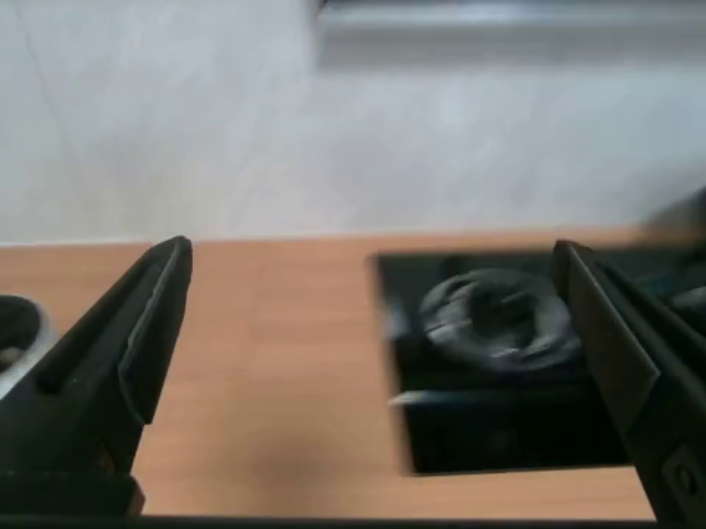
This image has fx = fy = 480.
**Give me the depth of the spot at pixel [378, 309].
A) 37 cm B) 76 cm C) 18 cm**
B

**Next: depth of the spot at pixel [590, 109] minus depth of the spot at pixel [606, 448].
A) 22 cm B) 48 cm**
A

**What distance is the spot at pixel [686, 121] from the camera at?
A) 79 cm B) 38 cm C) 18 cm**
A

